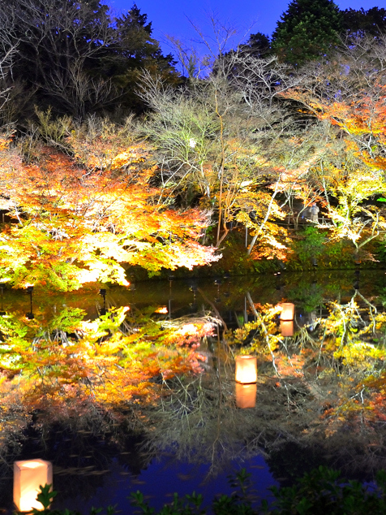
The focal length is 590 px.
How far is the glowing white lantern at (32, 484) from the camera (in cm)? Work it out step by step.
Endpoints: (29, 459), (29, 511)
Actual size ≈ 31.8 cm
Apparent size = 511 - 459 = 52 px
Distance from the camera = focal length × actual size / apparent size = 590 × 31.8 / 52 = 360.8 cm
